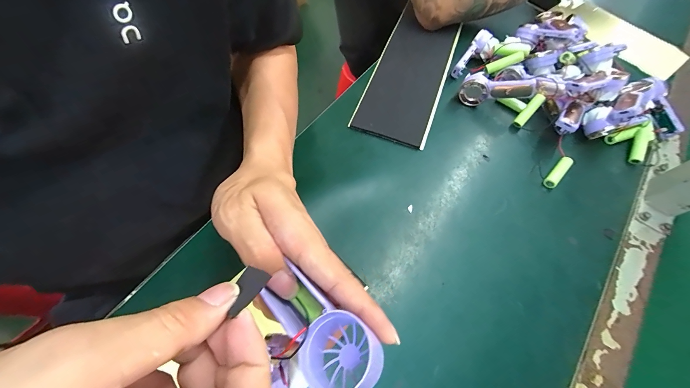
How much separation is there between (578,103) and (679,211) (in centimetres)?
17.4

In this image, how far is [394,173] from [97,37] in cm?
30.1

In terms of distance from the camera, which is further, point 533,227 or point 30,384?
point 533,227

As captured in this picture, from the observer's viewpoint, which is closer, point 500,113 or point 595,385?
point 595,385

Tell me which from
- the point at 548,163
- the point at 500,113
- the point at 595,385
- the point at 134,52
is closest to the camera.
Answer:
the point at 134,52

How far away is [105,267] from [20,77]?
16.2 centimetres

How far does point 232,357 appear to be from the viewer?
12.8 cm

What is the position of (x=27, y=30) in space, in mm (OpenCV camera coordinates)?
(-177, -91, 162)

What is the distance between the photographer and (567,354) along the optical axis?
0.962ft

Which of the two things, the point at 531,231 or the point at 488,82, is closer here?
the point at 531,231

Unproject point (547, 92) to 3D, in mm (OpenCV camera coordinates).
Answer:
(286, -143, 410)

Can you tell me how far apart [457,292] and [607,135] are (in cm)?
31.6

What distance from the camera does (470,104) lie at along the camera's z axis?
426 millimetres

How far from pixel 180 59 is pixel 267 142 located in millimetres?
93

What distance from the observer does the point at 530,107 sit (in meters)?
0.404

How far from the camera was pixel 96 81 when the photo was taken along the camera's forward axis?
20.8 cm

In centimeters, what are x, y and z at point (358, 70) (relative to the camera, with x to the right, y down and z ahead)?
(3.6, -32.2, 75.9)

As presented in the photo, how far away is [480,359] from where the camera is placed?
290 mm

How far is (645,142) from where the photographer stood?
390 millimetres

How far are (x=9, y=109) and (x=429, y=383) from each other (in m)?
0.390

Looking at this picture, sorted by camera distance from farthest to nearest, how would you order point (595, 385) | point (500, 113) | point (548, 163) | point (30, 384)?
point (500, 113) > point (548, 163) > point (595, 385) > point (30, 384)

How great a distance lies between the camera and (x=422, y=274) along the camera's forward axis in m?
0.322

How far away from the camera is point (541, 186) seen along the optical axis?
37.7cm
